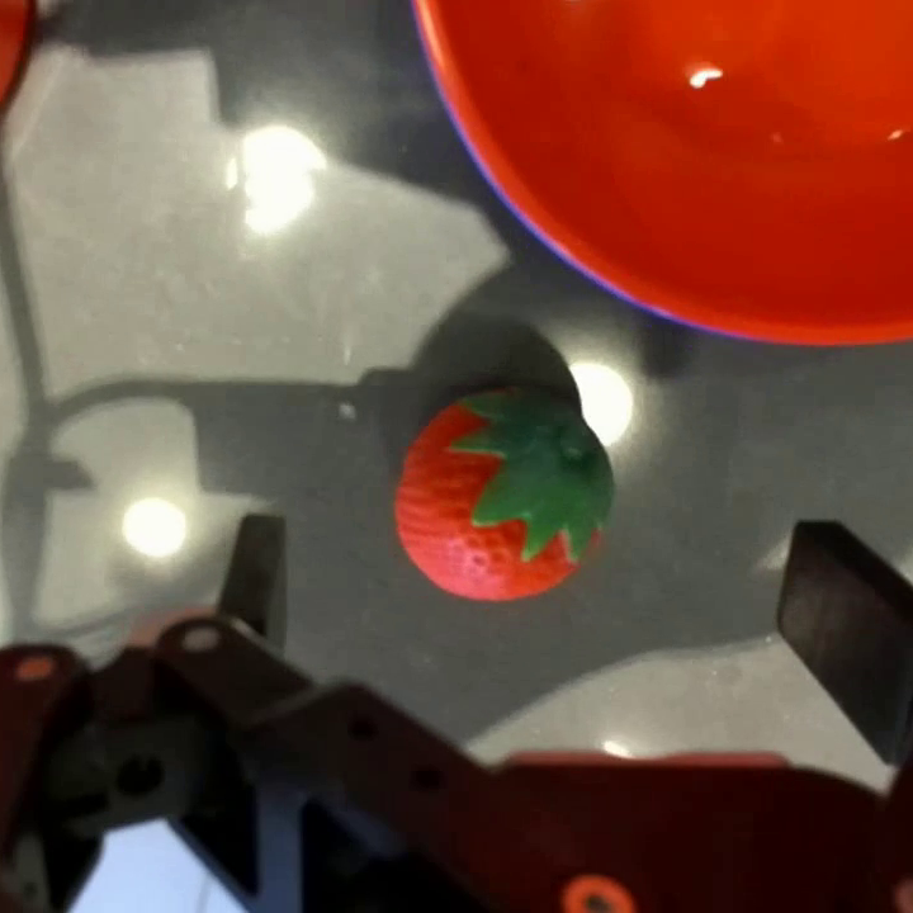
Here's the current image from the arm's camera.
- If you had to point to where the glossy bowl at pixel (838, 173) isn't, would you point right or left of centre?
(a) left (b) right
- a
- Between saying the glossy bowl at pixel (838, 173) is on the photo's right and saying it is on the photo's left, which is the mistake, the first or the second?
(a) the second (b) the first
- a
